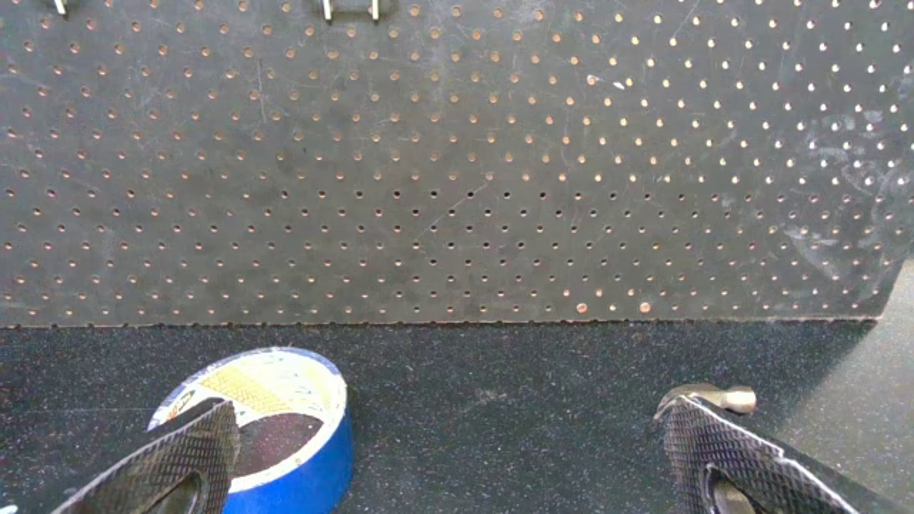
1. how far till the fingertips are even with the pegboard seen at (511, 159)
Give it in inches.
9.5 inches
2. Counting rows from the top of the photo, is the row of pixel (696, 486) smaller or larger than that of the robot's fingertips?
larger
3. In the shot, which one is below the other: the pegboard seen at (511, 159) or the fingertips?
the fingertips
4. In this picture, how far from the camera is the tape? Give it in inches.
10.7 inches
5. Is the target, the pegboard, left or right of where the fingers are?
right
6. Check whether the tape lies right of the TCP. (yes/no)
no
